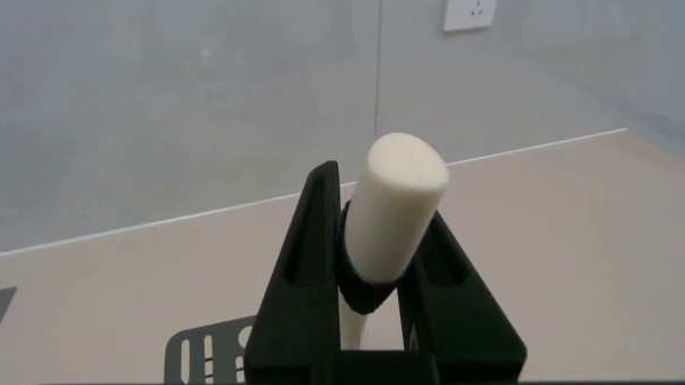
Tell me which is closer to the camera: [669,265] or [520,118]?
[669,265]

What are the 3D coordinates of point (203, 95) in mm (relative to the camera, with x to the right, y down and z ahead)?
(-202, -140, 537)

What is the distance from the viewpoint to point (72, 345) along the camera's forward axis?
1.531 feet

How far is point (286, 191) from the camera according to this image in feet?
2.263

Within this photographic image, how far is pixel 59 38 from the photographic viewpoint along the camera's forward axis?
17.39 inches

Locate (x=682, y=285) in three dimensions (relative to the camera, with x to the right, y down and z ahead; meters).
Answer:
(0.474, 0.131, 0.527)

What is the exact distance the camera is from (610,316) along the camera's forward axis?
1.602 feet

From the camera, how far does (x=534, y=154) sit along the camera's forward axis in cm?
78.0

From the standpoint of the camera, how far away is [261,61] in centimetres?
53.3

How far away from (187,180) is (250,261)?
17.8cm

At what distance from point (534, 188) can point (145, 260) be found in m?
0.682

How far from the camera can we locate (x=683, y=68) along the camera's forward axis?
31.92 inches

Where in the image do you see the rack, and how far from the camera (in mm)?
(209,354), 246 mm

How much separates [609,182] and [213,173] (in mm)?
723

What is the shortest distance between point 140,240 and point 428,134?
53.9cm

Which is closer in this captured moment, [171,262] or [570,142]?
[171,262]

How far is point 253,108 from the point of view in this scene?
0.571 metres

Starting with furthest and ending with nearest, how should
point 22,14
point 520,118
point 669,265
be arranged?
1. point 520,118
2. point 669,265
3. point 22,14
